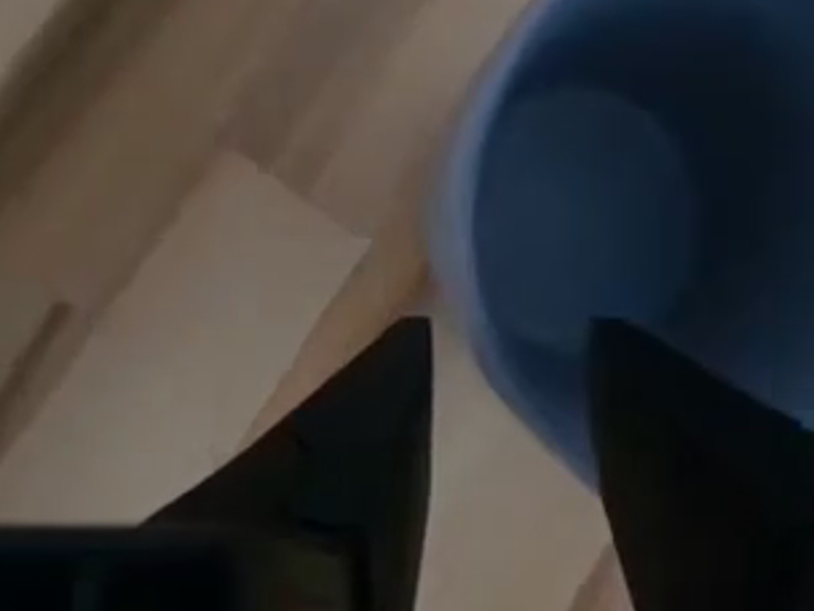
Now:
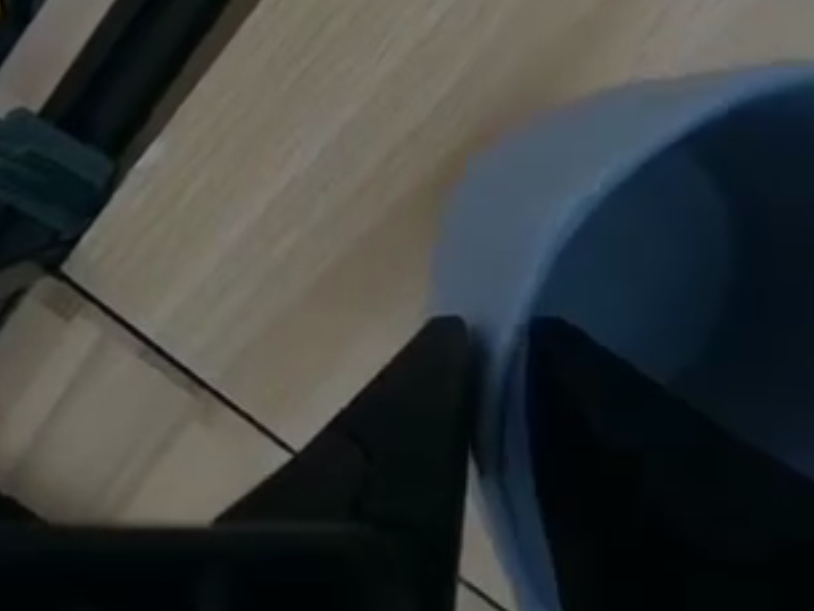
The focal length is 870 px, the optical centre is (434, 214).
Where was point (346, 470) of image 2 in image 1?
on the gripper
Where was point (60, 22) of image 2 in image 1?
out of view
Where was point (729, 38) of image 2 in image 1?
out of view
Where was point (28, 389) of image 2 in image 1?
out of view
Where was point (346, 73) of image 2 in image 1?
out of view
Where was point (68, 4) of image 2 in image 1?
out of view
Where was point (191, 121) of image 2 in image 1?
out of view
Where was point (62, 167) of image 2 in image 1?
out of view
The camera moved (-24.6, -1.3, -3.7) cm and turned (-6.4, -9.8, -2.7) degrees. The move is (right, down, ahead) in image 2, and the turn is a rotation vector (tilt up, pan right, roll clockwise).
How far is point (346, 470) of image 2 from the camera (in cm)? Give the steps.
Same point in image 1: it moves with the camera, so can't triangulate
Depth ≈ 6.6 cm
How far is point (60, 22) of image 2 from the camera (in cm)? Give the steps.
Same point in image 1: out of view, so can't triangulate
Depth ≈ 22.5 cm
